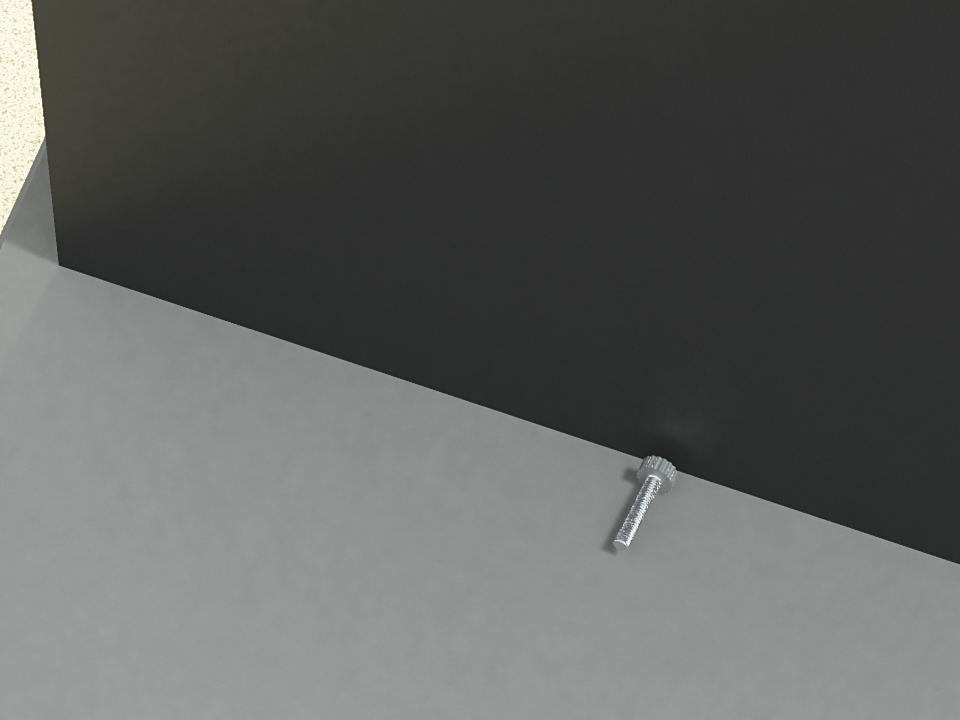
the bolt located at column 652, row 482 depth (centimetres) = 73.1
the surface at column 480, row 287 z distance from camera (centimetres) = 72.0
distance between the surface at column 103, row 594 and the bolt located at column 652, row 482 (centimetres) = 10.2
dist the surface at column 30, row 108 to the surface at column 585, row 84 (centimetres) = 96.4
